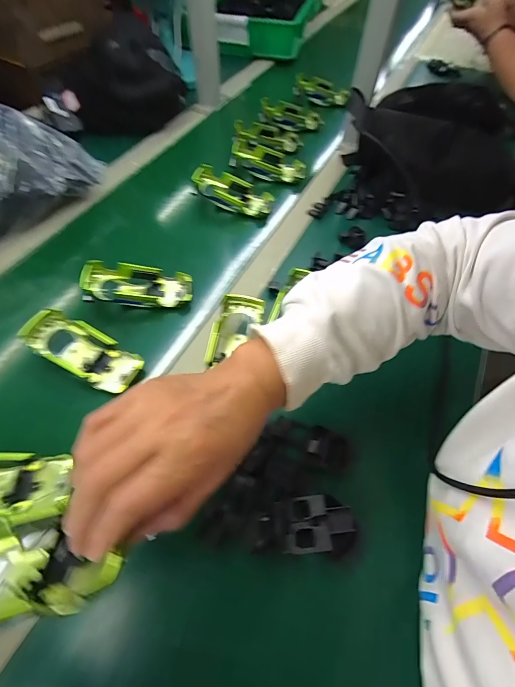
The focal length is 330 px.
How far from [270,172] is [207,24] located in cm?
35.9

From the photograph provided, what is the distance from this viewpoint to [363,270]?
0.863ft

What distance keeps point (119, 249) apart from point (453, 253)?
62.7 cm

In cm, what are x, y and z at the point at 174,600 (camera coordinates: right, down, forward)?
(-11.5, 35.6, 45.1)

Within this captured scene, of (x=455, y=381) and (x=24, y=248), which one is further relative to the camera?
(x=24, y=248)

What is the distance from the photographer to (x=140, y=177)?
0.638 metres

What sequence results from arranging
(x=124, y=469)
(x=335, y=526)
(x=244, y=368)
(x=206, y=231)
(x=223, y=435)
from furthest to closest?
(x=206, y=231) → (x=335, y=526) → (x=244, y=368) → (x=223, y=435) → (x=124, y=469)

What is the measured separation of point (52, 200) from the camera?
1.644ft

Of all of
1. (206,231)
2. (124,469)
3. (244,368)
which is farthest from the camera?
(206,231)

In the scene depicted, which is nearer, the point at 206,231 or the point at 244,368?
the point at 244,368

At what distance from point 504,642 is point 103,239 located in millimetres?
748

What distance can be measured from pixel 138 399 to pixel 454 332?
0.261 m

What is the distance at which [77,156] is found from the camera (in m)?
0.517

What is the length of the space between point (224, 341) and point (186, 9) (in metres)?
0.705

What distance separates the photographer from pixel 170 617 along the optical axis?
17.11 inches

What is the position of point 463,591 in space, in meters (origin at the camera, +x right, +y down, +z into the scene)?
(0.137, 0.165, 0.216)

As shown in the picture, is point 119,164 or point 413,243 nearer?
point 413,243

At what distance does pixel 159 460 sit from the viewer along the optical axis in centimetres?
17.0

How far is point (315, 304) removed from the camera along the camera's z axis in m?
0.259

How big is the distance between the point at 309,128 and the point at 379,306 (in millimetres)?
629

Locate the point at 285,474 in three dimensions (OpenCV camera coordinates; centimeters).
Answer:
(2.9, 13.2, 32.9)

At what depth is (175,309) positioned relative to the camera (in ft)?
1.486

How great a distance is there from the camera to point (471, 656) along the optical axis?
0.647 feet
